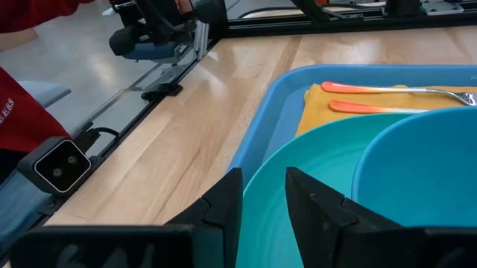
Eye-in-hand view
the yellow-orange napkin at [318, 115] left/right from fingers (mm; use signs: + is right) = +77
end effector to the tray at [273, 125] axial (mm) = 169
the tray at [273, 125] side-to-side offset from the gripper axis (mm; use signs: + is right) = +28
the fork at [335, 88] vert. offset from the tool axis, wrist cam (mm; count up as positive) = +6
